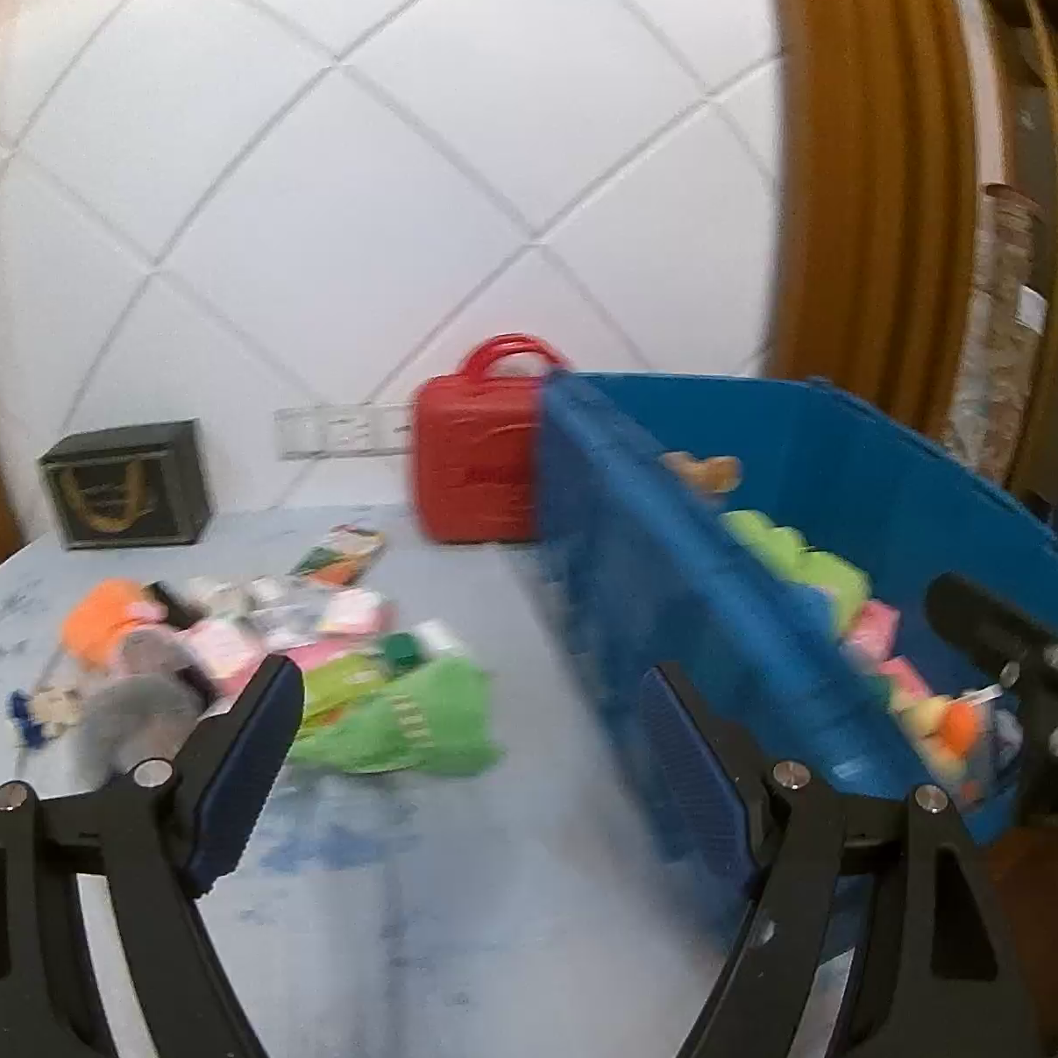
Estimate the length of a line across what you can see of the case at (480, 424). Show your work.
True span ≈ 30.6 cm
Endpoints: (458, 545), (498, 335)
Span in the image = √((498 - 458)² + (545 - 335)²) = 214 px
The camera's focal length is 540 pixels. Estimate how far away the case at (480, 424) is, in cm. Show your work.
Depth = focal length · true span / span in the image = 540 · 30.6 / 214 = 77.2 cm
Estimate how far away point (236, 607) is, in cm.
61.0
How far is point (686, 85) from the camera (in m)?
0.598
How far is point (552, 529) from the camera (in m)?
0.563
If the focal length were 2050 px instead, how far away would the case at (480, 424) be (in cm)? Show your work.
Depth = focal length · true span / span in the image = 2050 · 30.6 / 214 = 293.1 cm
